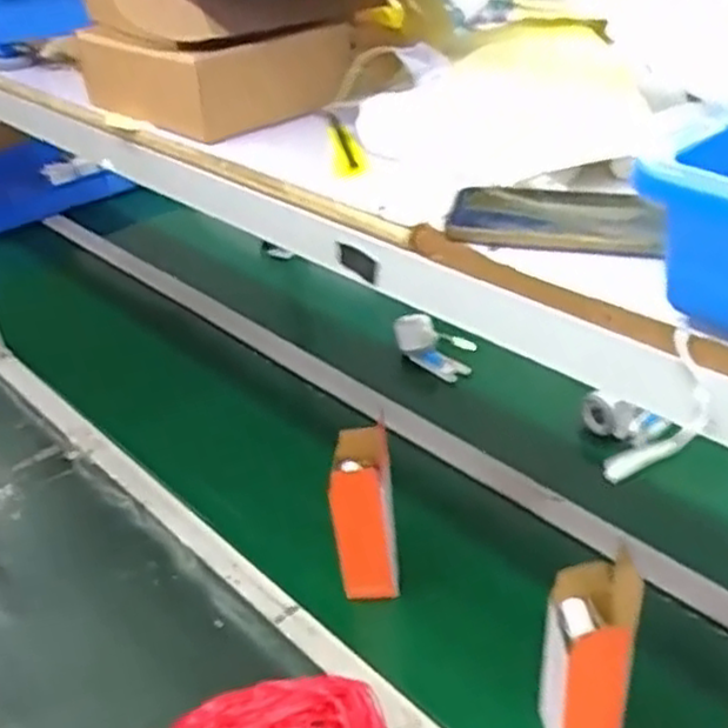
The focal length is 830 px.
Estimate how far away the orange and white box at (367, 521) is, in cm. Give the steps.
Edge pixels: (354, 428), (368, 600)
Real size: about 19.8 cm
Size in the image = sqrt((368 - 354)^2 + (600 - 428)^2) = 173 px
Depth = focal length * real size / size in the image = 830 * 19.8 / 173 = 95.0 cm
